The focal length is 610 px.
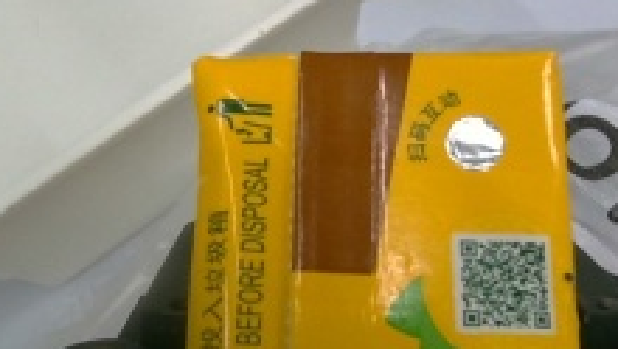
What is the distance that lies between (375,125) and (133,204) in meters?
0.157

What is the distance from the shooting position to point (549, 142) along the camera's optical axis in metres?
0.074

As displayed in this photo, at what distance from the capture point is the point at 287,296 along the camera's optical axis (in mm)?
71

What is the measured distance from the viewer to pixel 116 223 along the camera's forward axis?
22.1cm

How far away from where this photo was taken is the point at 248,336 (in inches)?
2.79

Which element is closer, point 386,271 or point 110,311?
point 386,271

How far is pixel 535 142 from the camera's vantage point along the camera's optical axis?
2.93 inches

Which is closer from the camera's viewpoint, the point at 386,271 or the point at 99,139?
the point at 386,271

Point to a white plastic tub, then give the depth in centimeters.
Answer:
(21, 85), 26.9 centimeters

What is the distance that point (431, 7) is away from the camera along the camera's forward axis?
266 millimetres

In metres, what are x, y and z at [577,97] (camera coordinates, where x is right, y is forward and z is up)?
(0.078, 0.177, 0.022)

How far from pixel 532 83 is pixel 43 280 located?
0.649 ft

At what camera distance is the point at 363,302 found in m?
0.070

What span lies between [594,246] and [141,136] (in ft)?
0.535

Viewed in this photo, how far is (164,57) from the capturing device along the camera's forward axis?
0.267m

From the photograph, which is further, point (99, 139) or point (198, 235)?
point (99, 139)

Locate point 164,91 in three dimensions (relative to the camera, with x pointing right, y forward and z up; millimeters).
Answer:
(-40, 173, 22)

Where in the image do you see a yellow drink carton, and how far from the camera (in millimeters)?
(389,325), 69 millimeters

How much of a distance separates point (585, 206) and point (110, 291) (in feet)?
0.594
